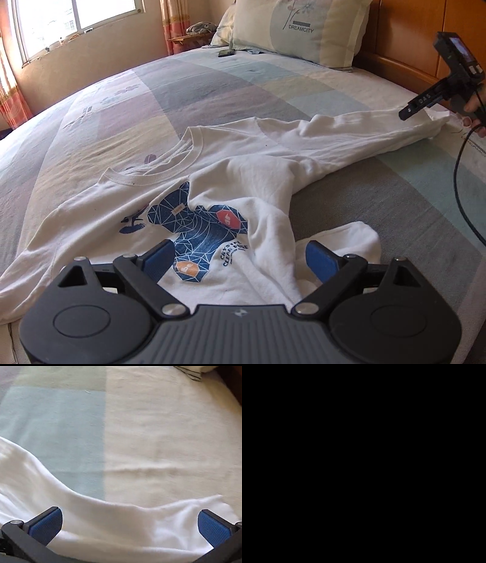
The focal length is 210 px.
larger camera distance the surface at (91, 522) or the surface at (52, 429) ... the surface at (52, 429)
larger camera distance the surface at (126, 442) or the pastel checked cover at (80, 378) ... the pastel checked cover at (80, 378)
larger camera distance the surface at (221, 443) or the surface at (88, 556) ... the surface at (221, 443)
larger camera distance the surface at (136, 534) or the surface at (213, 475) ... the surface at (213, 475)
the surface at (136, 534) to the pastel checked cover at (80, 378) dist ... 11.5 inches
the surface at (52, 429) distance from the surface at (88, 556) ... 7.2 inches
